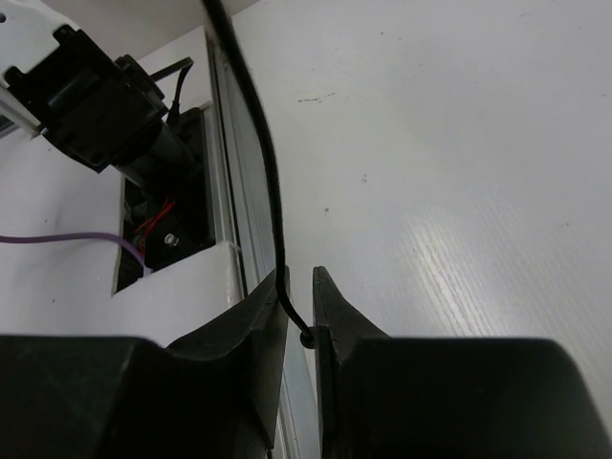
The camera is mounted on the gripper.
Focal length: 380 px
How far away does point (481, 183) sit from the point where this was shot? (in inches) Approximately 10.4 in.
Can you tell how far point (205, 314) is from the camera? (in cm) Approximately 28.9 cm.
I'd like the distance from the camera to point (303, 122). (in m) Approximately 0.368 m.
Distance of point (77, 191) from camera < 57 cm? Yes.
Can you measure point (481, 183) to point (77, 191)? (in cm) Approximately 45.0 cm.
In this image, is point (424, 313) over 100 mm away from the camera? Yes.
